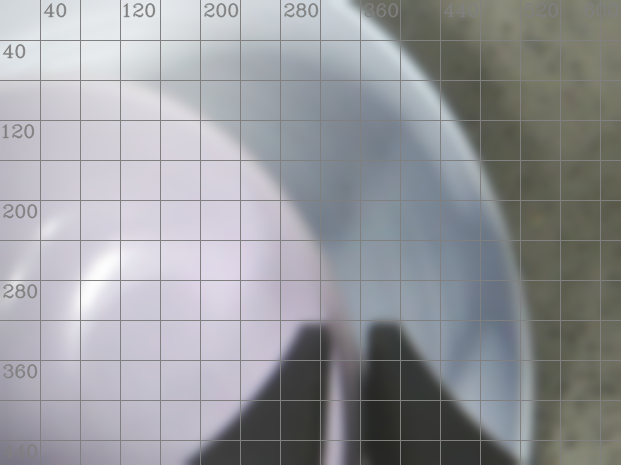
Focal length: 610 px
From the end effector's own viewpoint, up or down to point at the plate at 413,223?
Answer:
Needs to go up.
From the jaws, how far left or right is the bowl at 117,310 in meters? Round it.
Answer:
Estimate: 0.06 m to the left.
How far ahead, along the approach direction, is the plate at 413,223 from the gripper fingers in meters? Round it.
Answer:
About 0.04 m.
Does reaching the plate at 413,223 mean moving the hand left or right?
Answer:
The answer is right.
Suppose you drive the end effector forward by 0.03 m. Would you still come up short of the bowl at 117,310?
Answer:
yes
